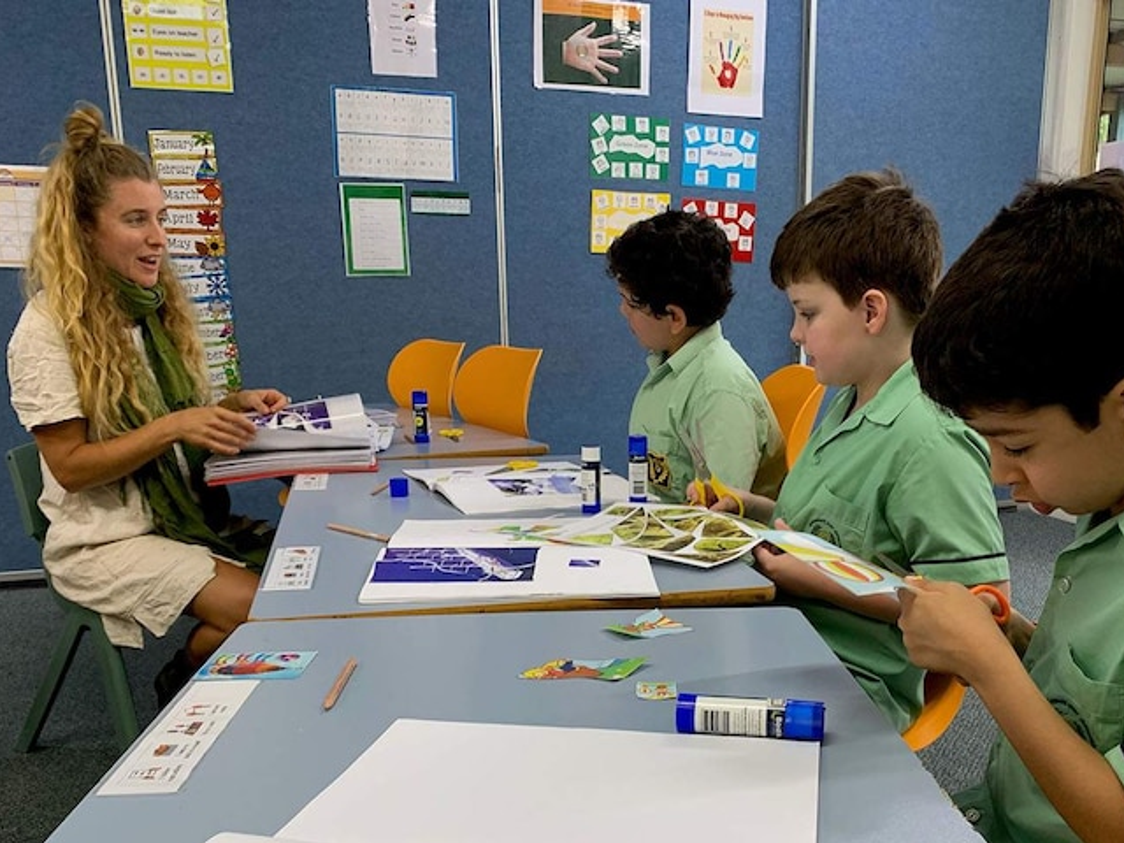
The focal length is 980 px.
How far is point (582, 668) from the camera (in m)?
0.930
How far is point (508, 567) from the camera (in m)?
1.262
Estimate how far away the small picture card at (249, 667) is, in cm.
93.7
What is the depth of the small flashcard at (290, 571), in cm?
129.2
